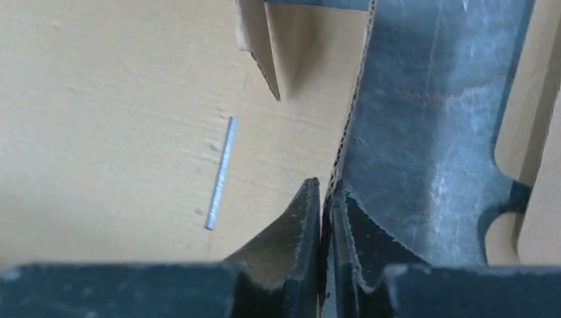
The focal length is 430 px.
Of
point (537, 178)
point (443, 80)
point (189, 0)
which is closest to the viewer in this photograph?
point (537, 178)

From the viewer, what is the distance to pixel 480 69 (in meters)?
0.190

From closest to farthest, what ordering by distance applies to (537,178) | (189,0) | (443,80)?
1. (537,178)
2. (443,80)
3. (189,0)

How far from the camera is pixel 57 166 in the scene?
0.249 meters

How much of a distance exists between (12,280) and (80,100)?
23.1cm

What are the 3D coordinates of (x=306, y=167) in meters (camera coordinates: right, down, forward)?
(0.013, 0.004, 0.215)

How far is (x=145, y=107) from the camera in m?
0.237

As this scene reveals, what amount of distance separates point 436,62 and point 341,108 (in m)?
0.051

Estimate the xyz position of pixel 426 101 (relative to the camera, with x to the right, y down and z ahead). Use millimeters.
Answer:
(70, -27, 198)

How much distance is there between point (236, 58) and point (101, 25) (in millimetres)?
80

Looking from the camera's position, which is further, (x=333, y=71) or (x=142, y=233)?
(x=142, y=233)

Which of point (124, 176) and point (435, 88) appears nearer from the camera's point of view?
point (435, 88)

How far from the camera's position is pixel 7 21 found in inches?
10.10

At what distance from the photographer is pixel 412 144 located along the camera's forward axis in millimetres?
201

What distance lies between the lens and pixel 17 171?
0.833ft

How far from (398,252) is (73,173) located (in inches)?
8.35

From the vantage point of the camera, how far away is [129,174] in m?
0.240

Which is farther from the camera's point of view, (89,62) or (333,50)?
(89,62)

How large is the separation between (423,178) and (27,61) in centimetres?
22.5

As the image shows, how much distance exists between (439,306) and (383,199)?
0.179m

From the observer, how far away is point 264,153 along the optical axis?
220 millimetres

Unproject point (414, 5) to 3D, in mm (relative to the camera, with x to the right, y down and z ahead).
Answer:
(65, -74, 197)

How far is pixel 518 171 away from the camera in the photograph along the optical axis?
0.601 ft
